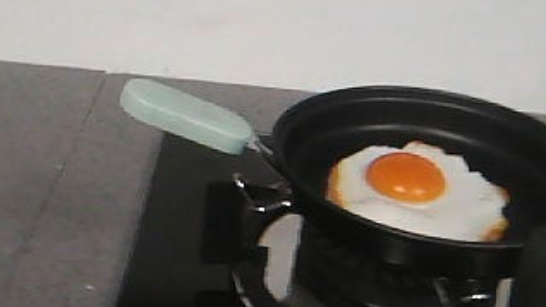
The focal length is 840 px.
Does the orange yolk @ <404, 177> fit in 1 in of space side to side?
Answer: No.
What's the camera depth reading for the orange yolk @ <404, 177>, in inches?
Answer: 16.7 in or so.
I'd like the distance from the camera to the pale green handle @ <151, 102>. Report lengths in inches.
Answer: The depth is 15.2 in.
